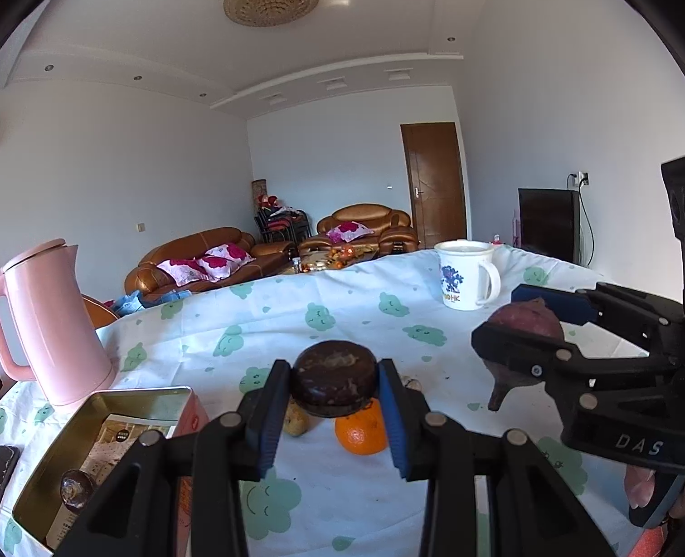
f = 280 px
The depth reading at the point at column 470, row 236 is 4.2 metres.
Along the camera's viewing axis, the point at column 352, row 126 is 4.0 metres out.
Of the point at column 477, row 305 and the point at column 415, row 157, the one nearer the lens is the point at column 477, row 305.
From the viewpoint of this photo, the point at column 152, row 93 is 2.2 metres away.
